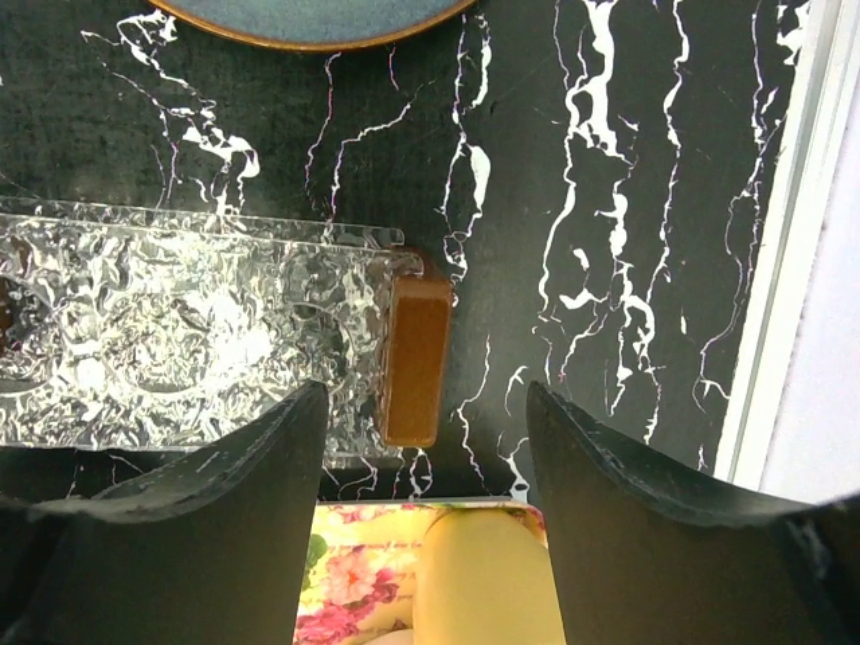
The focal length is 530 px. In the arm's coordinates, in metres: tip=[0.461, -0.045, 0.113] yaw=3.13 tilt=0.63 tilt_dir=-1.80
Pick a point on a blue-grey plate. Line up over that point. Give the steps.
Blue-grey plate: at (309, 26)
Where the gripper would land: (419, 371)
Error right in the picture: about -0.031 m
Error up in the picture: about 0.115 m
Picture right, in the arm's axes = (cos(yaw), sin(yaw)) = (cos(3.13), sin(3.13)) = (-1.000, 0.012)
Picture up, in the arm's axes = (-sin(yaw), cos(yaw)) = (-0.012, -1.000)
Move = error right * picture right + error up * picture up = -0.031 * (-1.000, 0.012) + 0.115 * (-0.012, -1.000) = (0.030, -0.115) m
Target = tip + move = (0.461, -0.045) + (0.030, -0.115) = (0.491, -0.160) m
Distance to move = sqrt(0.030^2 + (-0.115)^2) = 0.119 m
Lined up to begin with (within 0.02 m)? 0.119 >= 0.02, so no
